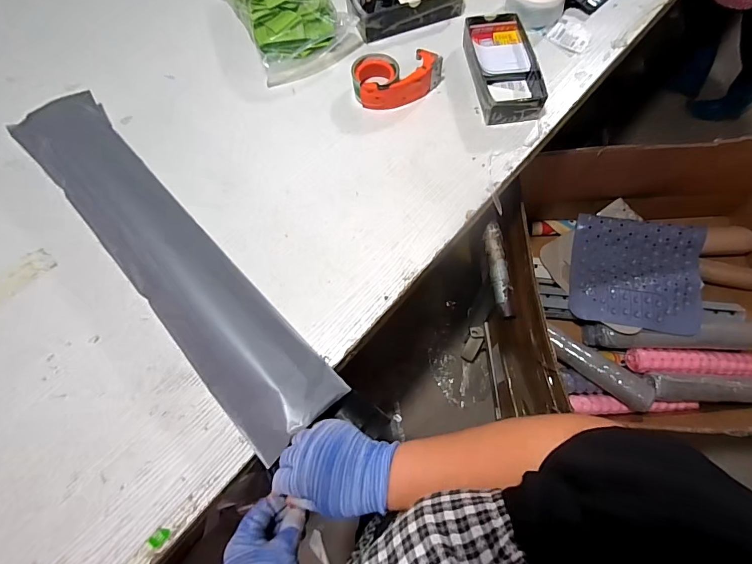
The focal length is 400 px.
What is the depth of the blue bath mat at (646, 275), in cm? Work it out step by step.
Edge pixels: (568, 282), (701, 282)
Real size ≈ 38.0 cm
Apparent size = 701 - 568 = 133 px
Distance = focal length × real size / apparent size = 400 × 38.0 / 133 = 114.3 cm
